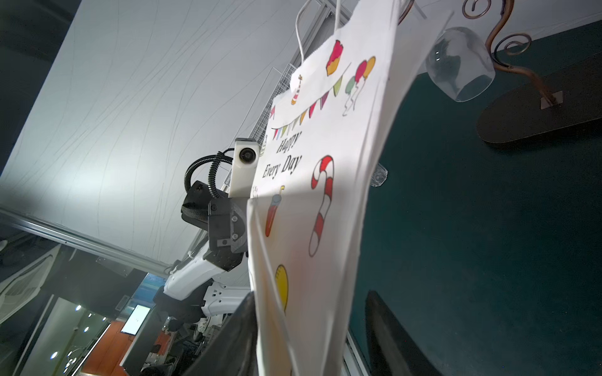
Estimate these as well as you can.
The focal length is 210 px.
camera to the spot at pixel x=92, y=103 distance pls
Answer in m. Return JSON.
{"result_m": 0.604}
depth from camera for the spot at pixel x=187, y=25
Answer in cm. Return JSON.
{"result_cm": 62.2}
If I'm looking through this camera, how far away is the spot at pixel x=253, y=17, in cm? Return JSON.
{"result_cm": 65.9}
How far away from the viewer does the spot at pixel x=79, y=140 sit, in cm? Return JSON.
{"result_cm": 61.6}
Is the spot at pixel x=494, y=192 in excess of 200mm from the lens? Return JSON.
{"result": true}
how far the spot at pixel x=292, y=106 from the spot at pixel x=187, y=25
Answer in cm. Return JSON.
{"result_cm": 66.5}
